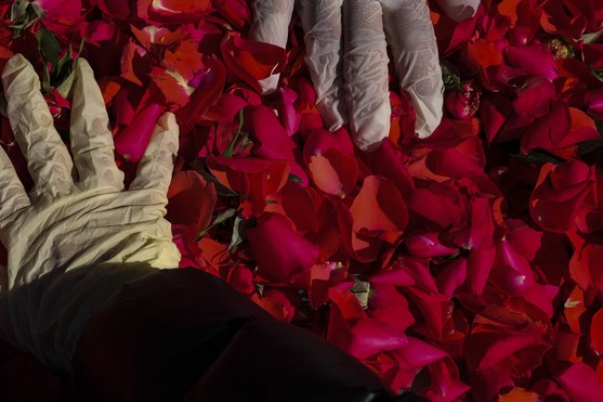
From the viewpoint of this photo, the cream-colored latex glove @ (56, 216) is 714 mm away.
